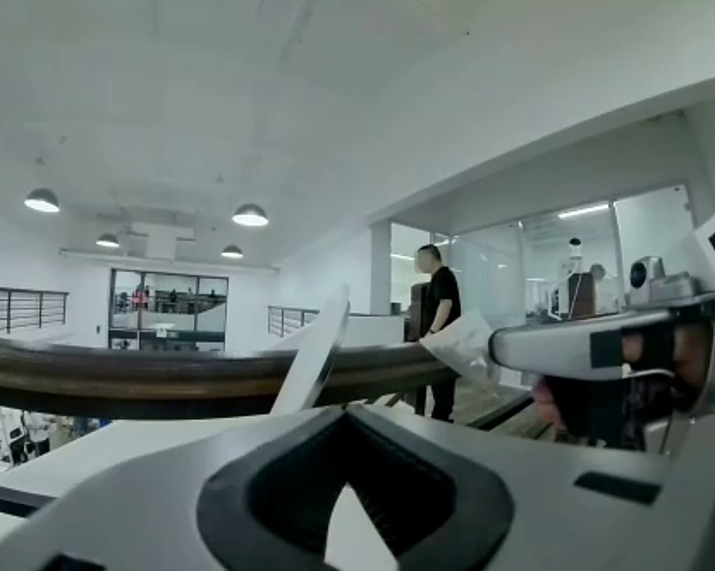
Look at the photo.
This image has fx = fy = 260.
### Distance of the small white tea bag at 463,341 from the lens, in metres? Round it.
0.17m

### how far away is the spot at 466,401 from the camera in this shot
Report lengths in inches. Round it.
114in

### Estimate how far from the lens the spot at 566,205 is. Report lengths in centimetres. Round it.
279cm

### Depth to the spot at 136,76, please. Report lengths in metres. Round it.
1.85m

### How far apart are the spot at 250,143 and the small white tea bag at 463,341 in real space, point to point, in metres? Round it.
4.22m

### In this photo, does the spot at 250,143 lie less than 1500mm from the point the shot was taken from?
no

